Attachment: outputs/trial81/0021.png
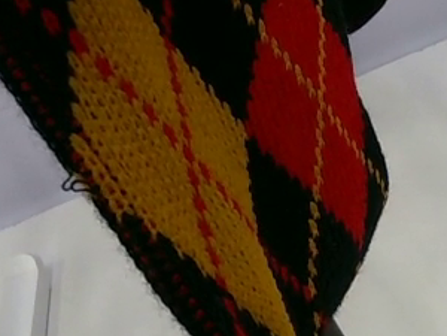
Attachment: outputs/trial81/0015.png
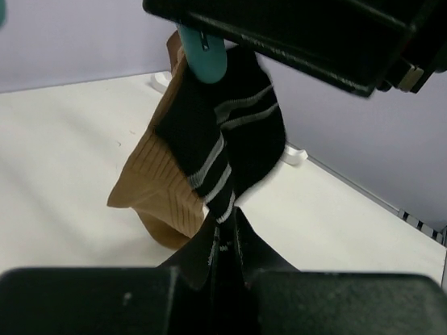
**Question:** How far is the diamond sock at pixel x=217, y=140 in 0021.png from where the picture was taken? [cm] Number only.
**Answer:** 8.9

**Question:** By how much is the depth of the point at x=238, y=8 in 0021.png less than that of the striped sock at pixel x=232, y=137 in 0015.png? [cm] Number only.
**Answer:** 3.9

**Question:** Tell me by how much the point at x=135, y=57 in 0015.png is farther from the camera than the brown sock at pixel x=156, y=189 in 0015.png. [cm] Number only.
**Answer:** 47.4

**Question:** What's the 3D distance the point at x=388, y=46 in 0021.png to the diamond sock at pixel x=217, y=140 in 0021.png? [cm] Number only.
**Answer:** 57.7

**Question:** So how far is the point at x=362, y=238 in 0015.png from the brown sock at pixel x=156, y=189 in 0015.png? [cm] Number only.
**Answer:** 36.3

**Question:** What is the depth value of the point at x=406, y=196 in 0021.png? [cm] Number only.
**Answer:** 42.4

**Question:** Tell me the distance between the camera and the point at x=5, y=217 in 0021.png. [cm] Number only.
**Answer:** 66.5

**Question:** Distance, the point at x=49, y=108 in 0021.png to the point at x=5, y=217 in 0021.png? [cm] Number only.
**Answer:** 63.3

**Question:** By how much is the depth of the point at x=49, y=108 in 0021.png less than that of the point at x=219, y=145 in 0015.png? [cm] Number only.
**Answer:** 5.1

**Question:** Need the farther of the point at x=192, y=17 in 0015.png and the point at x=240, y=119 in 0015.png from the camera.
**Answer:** point at x=240, y=119 in 0015.png

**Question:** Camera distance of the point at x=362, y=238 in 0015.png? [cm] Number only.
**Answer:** 48.3

